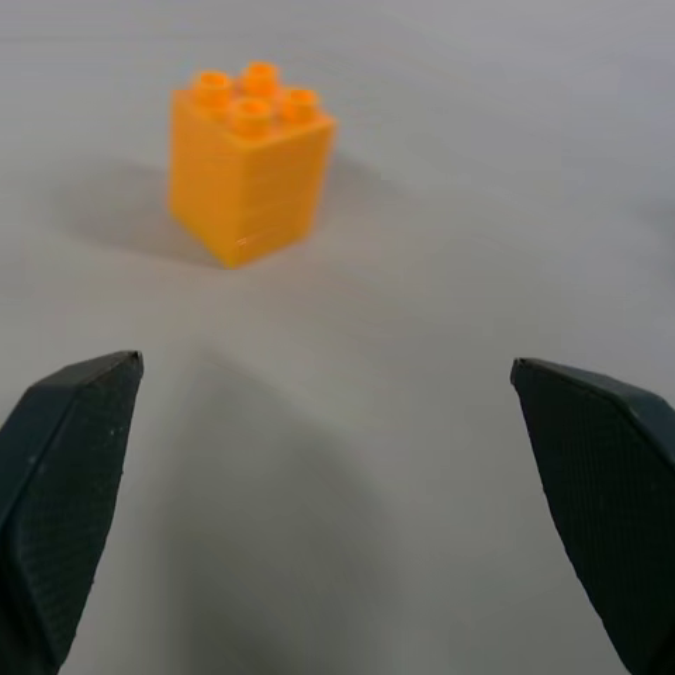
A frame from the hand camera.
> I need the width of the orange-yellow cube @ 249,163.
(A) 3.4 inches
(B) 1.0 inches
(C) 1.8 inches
(C)
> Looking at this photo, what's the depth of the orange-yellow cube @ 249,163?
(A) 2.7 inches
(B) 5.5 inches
(B)
